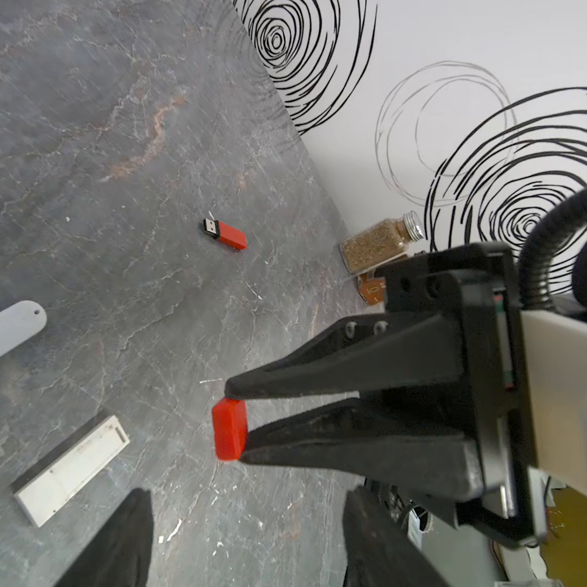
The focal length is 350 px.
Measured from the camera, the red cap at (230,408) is 4.6 inches away.
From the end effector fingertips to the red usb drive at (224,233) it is 10.5 inches.
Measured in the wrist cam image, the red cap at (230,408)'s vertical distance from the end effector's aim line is 0.2 inches up.
